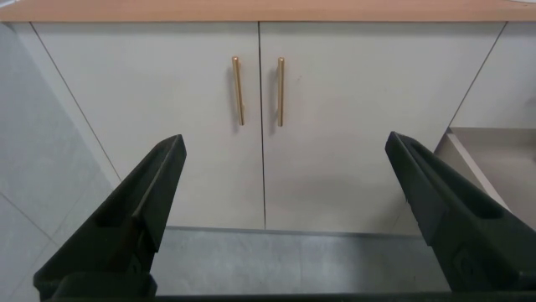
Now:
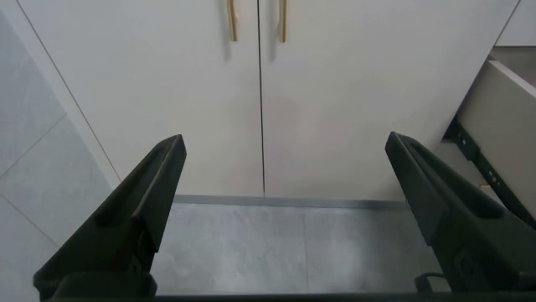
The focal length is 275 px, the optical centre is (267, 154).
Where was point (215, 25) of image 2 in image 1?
[227, 113]
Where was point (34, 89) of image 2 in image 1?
[79, 156]
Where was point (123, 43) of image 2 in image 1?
[152, 123]
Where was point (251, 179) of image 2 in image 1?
[254, 218]
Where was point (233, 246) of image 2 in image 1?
[238, 271]
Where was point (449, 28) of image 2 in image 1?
[412, 117]
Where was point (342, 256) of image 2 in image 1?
[332, 280]
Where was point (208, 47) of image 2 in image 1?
[221, 127]
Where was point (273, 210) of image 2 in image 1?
[273, 238]
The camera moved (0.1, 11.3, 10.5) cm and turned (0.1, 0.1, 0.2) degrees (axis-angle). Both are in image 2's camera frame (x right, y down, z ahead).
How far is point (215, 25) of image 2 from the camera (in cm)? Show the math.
Same point in image 1: (227, 113)
Lens distortion: small
Corrected for the turn = (227, 113) rotated by (-0.1, -0.1, -0.2) degrees = (226, 114)
Parallax in y = 114 − 25 = 89 px
Pixels from centre = 114 − 154 = -40 px
Depth = (focal length × move down − pixels from centre × move ahead) ÷ parallax = (275 × 11.3 − (-40) × 10.5) ÷ 89 = (3107.5 − (-420)) ÷ 89 = 3527.5 ÷ 89 = 39.6 cm
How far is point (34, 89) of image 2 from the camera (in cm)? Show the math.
Same point in image 1: (79, 156)
Lens distortion: small
Corrected for the turn = (79, 156) rotated by (-0.1, -0.1, -0.2) degrees = (78, 157)
Parallax in y = 157 − 89 = 68 px
Pixels from centre = 157 − 154 = 3 px
Depth = (focal length × move down − pixels from centre × move ahead) ÷ parallax = (275 × 11.3 − 3 × 10.5) ÷ 68 = (3107.5 − 31.5) ÷ 68 = 3076 ÷ 68 = 45.2 cm
